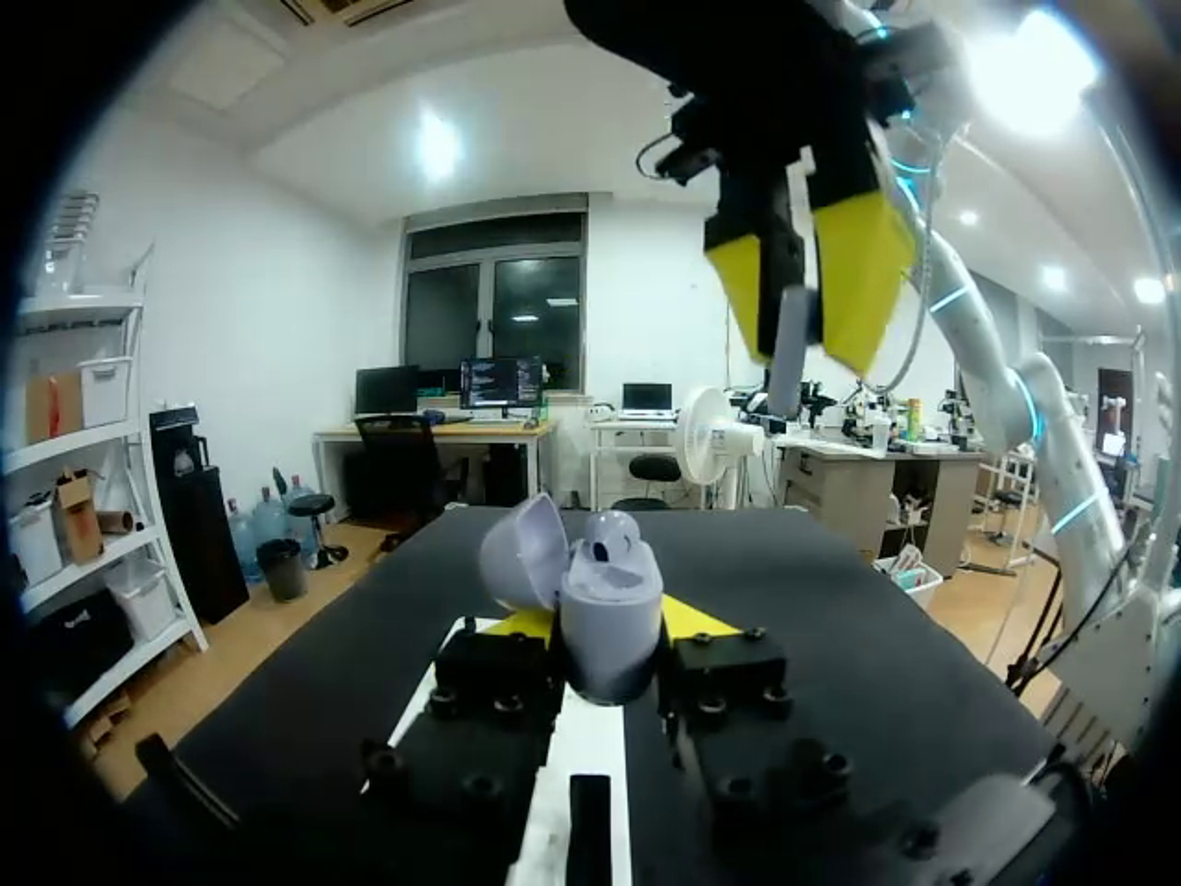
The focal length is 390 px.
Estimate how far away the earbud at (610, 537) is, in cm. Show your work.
True size ≈ 1.5 cm
Opposite edges: (585, 537), (639, 537)
Size in pixels = 639 - 585 = 54 px
Depth = focal length · true size / size in pixels = 390 · 1.5 / 54 = 10.8 cm
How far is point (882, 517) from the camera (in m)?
1.369
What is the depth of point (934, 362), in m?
2.311
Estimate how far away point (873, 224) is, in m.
0.056
